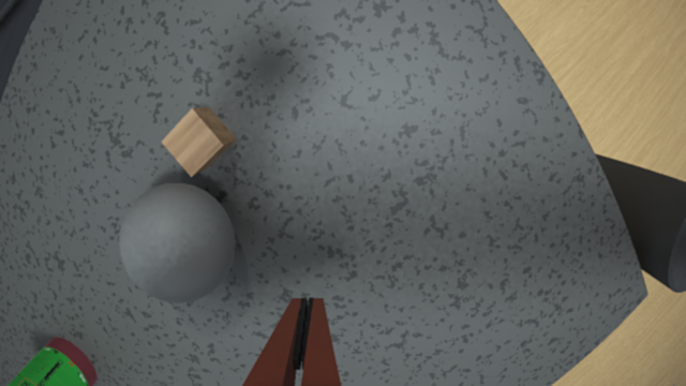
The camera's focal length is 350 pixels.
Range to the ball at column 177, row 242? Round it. 13 cm
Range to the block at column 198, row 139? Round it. 14 cm
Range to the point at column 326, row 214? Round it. 18 cm
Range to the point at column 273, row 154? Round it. 17 cm
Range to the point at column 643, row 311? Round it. 97 cm
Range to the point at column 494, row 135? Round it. 17 cm
